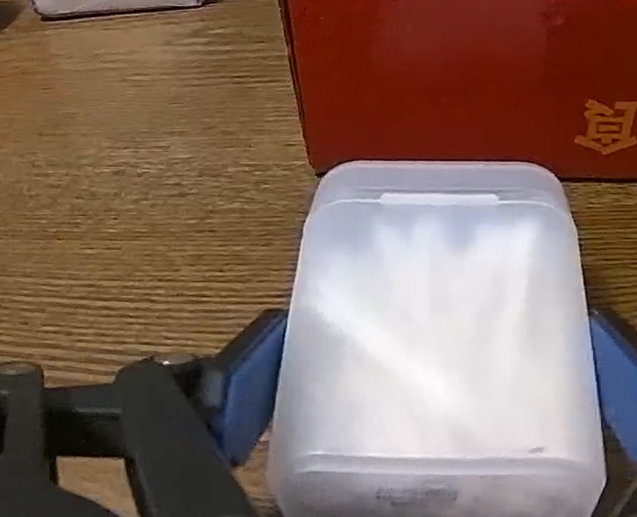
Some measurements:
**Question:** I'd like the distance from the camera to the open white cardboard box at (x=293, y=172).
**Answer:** This image doesn't seem to have an open white cardboard box in it.

**Question:** How far away from the viewer does point (x=155, y=228) sit?
**Answer:** It's 0.232 meters away.

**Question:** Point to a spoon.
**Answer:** The camera can't see the spoon from here.

**Question:** Compute the depth of the brown wooden table at (x=9, y=198) in camera coordinates.
**Answer:** I'd estimate 0.253 meters.

**Question:** Point to the cloudy white plastic box, then give the depth in meters.
**Answer:** (x=437, y=325), 0.132 meters

**Question:** Which one is closer to the lens, point (x=311, y=152) or point (x=427, y=258), in this image?
**Answer:** Point (x=427, y=258), by the look of it.

